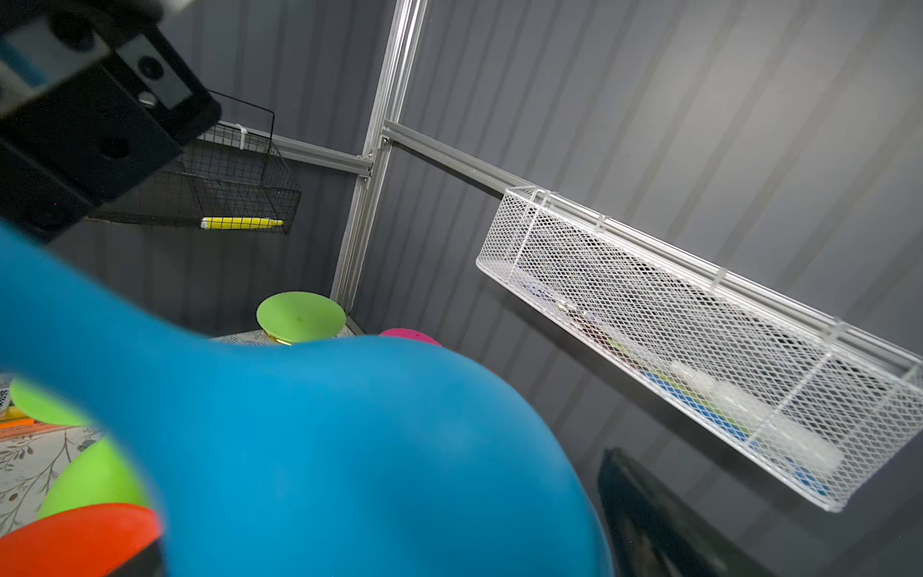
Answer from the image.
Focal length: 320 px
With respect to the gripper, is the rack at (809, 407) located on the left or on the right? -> Right.
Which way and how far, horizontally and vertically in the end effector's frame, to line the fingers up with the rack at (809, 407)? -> Move the gripper 29.1 centimetres to the right and 11.1 centimetres down.
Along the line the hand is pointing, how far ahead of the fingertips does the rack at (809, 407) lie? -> About 12.1 centimetres along the axis.
